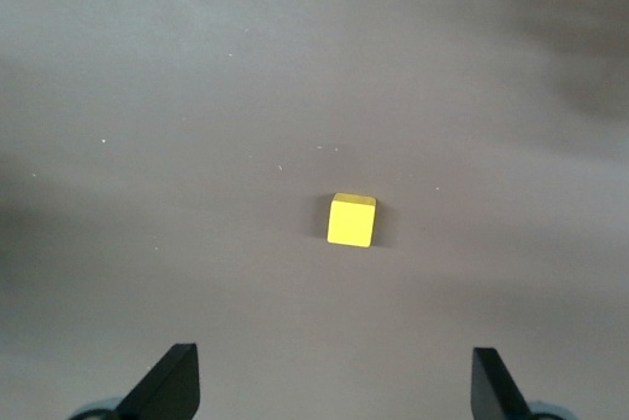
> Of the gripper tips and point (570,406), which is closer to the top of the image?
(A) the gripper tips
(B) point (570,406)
(A) the gripper tips
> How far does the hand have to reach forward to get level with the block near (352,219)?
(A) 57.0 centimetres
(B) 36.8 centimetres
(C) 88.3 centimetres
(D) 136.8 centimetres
(B) 36.8 centimetres
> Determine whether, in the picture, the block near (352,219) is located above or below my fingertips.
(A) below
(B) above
(B) above
